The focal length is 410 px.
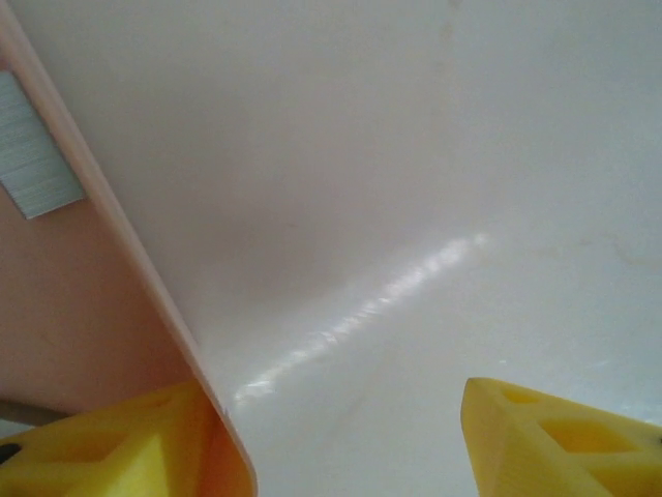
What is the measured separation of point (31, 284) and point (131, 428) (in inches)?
1.84

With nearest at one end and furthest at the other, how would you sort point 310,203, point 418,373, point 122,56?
1. point 122,56
2. point 310,203
3. point 418,373

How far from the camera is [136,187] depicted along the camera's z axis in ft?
0.31

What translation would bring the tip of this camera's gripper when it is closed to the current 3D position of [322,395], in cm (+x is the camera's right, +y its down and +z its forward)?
(-0.4, 1.1, 3.4)

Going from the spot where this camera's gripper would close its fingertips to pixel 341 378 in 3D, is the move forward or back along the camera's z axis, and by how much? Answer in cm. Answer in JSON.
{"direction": "forward", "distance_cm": 3.5}

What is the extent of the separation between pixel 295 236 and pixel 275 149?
2.3 centimetres

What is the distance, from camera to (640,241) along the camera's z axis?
6.14 inches

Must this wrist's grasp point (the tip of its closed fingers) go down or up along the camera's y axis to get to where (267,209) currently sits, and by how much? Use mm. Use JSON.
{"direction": "up", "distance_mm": 45}

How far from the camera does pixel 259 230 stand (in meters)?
0.11

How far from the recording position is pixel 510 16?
0.11 meters

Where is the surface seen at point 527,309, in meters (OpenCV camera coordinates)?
(0.070, 0.022, 0.145)

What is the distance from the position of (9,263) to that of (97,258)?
0.70 inches

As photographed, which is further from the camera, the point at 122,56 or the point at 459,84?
the point at 459,84

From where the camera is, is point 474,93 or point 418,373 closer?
point 474,93

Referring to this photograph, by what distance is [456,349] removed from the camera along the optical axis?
138mm

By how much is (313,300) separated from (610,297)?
0.12 metres

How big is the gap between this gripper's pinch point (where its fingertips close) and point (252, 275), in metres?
0.04

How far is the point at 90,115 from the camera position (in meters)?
0.09

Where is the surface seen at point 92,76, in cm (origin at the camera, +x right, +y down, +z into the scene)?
(-5.1, -3.6, 8.6)

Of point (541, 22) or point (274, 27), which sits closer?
point (274, 27)

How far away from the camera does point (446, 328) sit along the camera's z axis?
134 millimetres

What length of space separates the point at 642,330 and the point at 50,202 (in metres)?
0.22

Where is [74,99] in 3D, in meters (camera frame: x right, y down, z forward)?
(-0.055, -0.032, 0.086)

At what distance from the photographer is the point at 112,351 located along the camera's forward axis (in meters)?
0.10

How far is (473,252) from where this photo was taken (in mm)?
130

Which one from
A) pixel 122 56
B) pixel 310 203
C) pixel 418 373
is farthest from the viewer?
pixel 418 373
